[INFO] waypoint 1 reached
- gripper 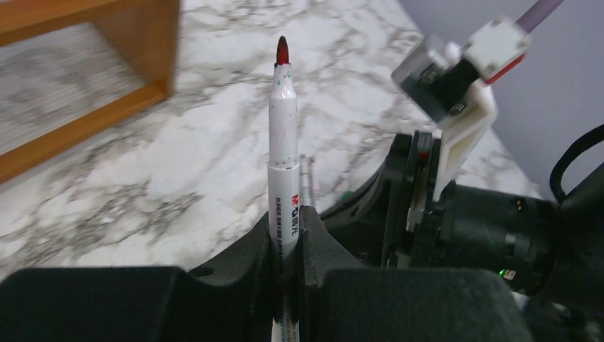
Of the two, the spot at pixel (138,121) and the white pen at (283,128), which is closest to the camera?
The white pen at (283,128).
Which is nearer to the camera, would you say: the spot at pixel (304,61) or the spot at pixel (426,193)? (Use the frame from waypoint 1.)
The spot at pixel (426,193).
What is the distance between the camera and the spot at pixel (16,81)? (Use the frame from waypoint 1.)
30.0 centimetres.
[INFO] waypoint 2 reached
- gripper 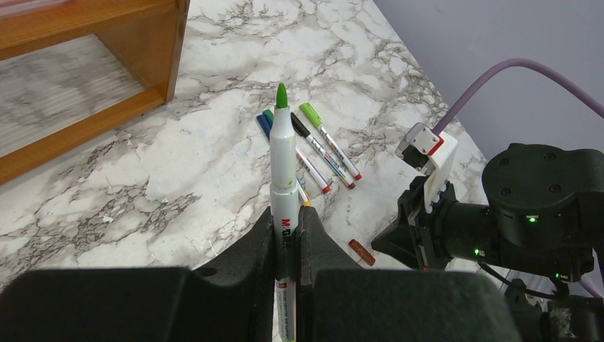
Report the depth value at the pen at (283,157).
9.8 centimetres.
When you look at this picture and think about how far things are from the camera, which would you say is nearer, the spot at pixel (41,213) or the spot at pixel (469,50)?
The spot at pixel (41,213).
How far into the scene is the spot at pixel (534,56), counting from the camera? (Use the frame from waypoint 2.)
56.1 centimetres.
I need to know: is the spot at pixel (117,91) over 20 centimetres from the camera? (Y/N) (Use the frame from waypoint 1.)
Y.
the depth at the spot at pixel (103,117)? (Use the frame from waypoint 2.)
31.4 centimetres.
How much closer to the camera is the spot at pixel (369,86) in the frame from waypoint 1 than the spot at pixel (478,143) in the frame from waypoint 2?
18.5 centimetres.
